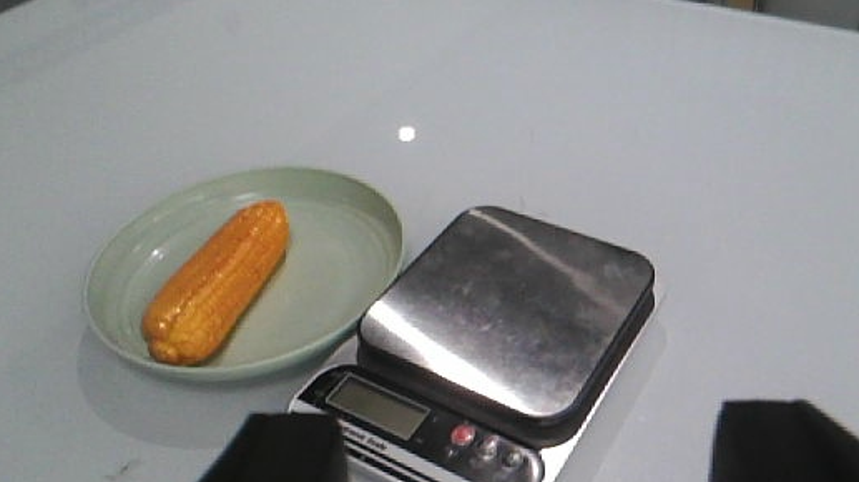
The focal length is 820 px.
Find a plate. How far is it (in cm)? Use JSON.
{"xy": [346, 238], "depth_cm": 56.6}
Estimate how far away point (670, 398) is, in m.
0.459
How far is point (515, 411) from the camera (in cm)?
41.0
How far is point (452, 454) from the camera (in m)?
0.406
